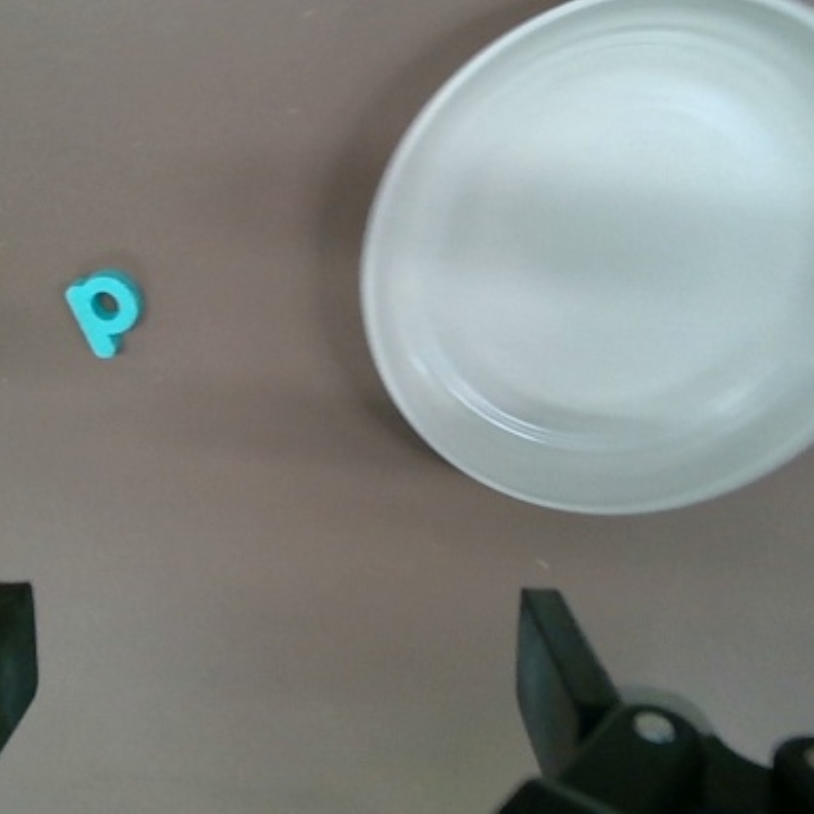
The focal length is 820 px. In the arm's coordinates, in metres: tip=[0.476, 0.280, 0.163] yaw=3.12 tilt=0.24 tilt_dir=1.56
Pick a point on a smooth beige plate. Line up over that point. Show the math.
Smooth beige plate: pixel (649, 242)
Where the gripper would land: (305, 312)
Error right in the picture ~ 0.129 m
Error up in the picture ~ 0.029 m
Picture right, in the arm's axes = (cos(yaw), sin(yaw)) = (cos(3.12), sin(3.12)) = (-1.000, 0.022)
Picture up, in the arm's axes = (-sin(yaw), cos(yaw)) = (-0.022, -1.000)
Move = error right * picture right + error up * picture up = 0.129 * (-1.000, 0.022) + 0.029 * (-0.022, -1.000) = (-0.130, -0.026) m
Target = tip + move = (0.476, 0.280) + (-0.130, -0.026) = (0.346, 0.254) m
Distance to move = sqrt((-0.130)**2 + (-0.026)**2) = 0.133 m
Already lined up (within 0.02 m)? 0.133 >= 0.02, so no
